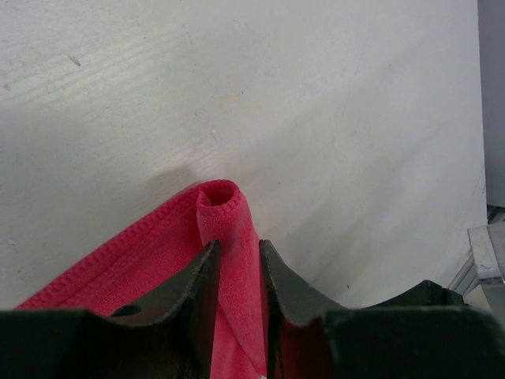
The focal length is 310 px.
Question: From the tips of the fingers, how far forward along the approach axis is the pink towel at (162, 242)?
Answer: 1.7 cm

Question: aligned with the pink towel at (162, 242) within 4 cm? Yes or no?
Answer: no

